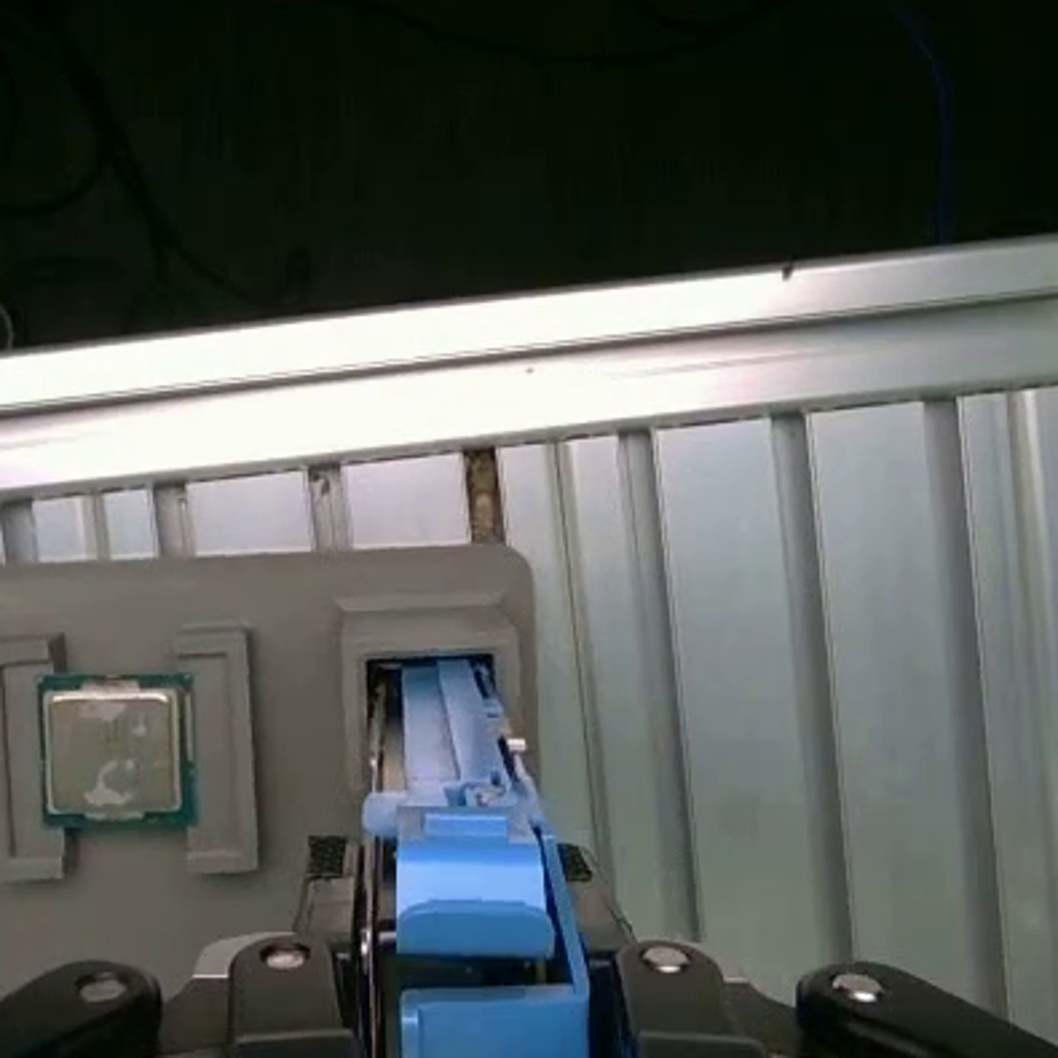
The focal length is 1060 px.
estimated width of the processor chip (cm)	4
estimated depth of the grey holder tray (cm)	26
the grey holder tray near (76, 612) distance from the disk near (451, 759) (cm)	13
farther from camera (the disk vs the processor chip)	processor chip
